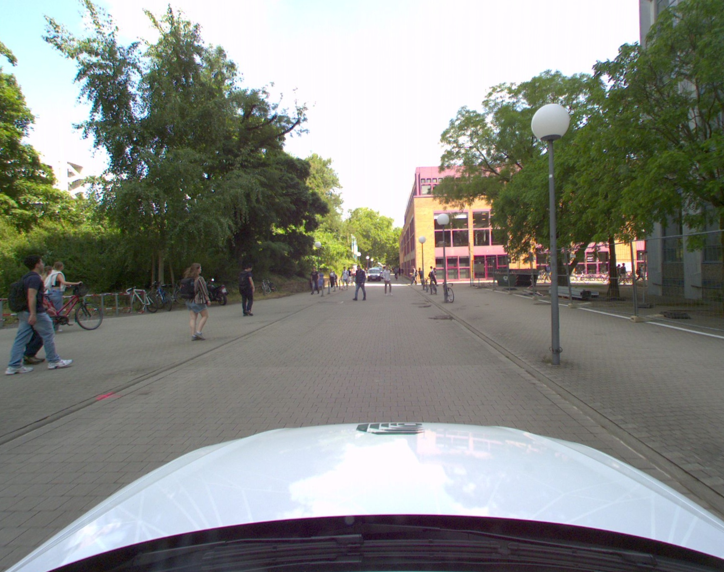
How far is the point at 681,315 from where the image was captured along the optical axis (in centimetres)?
933

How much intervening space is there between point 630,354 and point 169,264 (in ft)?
55.2

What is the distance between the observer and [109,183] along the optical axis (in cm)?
1451

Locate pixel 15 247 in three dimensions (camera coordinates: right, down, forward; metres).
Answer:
(-12.96, -1.47, 15.85)

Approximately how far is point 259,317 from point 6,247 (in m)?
10.4

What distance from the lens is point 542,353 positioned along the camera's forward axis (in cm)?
674

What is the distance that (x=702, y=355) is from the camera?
588cm

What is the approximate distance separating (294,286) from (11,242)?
16.1 metres

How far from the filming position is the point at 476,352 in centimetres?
731

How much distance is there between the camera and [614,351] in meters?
6.53

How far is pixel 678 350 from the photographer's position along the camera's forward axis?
6.26 metres

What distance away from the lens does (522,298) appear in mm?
17172

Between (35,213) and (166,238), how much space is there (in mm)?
12947

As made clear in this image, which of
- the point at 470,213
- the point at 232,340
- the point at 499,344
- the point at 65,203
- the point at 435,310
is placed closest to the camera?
the point at 499,344

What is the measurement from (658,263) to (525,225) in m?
8.10

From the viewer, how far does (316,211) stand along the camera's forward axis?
29223 millimetres

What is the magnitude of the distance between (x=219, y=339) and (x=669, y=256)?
22567 mm

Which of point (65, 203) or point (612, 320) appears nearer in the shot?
point (612, 320)

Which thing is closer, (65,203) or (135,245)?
(135,245)

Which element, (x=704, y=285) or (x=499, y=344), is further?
(x=704, y=285)

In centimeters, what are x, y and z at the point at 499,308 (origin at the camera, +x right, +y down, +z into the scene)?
(485, 76, 1391)

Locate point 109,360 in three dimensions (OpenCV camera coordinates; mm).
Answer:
(-4441, 1293, 7456)

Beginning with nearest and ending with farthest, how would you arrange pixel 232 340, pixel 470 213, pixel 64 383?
pixel 64 383 → pixel 232 340 → pixel 470 213
